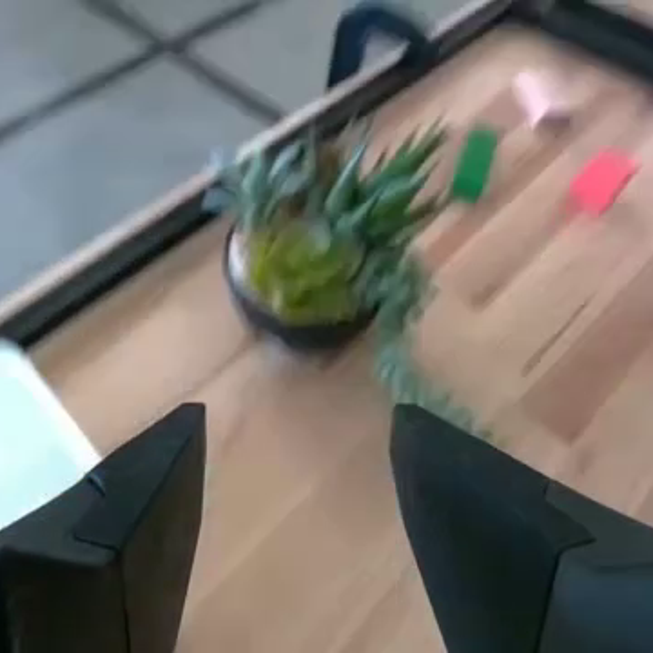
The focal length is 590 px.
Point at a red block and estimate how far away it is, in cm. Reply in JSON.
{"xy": [599, 184], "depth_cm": 43.9}
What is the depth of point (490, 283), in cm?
40.5
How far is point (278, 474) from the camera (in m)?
0.329
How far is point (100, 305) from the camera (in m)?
0.390
